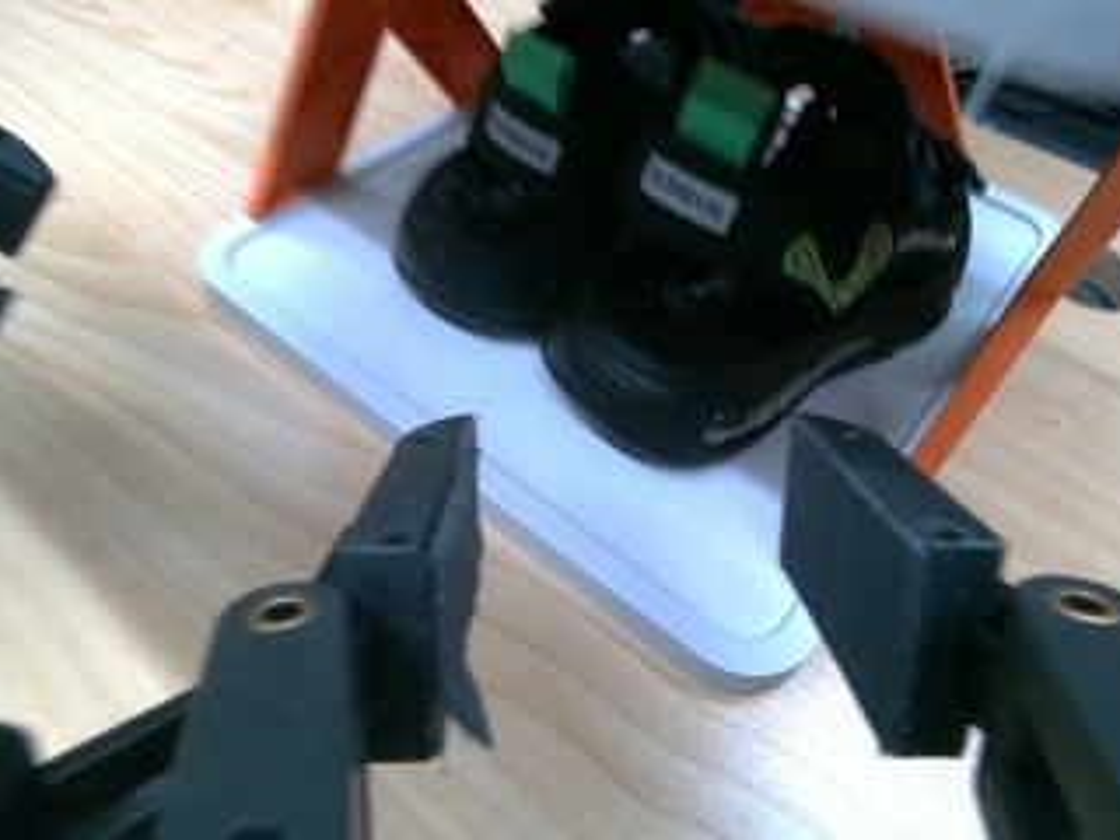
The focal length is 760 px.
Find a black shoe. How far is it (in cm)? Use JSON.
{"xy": [785, 271], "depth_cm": 19.3}
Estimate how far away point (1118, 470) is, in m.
0.25
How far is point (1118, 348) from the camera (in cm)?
28.7
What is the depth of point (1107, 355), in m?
0.28
